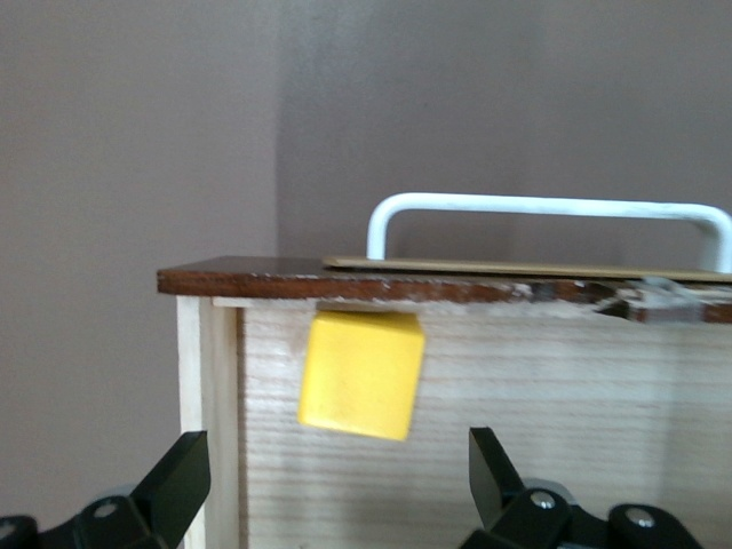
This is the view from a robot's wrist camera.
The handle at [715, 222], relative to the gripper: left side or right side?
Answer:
The handle at [715, 222] lies to the gripper's right.
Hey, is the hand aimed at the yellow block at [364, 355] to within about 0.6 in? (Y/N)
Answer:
N.
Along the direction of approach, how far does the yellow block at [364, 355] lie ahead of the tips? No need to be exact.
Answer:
The axial distance from the jaws to the yellow block at [364, 355] is 2 cm.
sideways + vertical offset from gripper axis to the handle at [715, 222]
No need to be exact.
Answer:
To line the gripper up with the handle at [715, 222] in its own frame, it should move 16 cm to the right and 8 cm up.
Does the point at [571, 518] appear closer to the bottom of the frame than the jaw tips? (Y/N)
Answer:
Y.
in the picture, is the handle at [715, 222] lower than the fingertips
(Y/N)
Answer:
N.
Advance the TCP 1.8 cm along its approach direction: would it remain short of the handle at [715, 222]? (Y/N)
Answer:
Y.
